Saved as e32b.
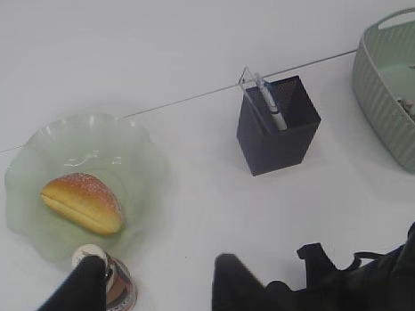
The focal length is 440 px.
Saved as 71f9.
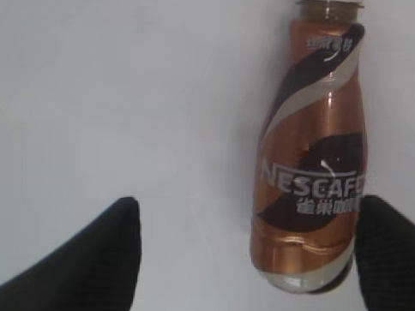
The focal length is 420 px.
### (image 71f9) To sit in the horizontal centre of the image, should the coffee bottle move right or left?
Left

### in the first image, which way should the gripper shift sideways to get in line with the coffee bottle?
Left

